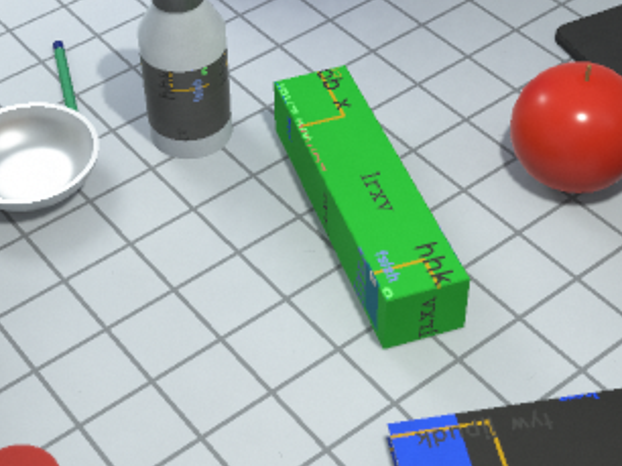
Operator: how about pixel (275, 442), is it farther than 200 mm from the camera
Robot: yep
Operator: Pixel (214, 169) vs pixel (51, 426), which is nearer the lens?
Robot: pixel (51, 426)
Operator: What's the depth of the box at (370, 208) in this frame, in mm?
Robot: approximately 671 mm
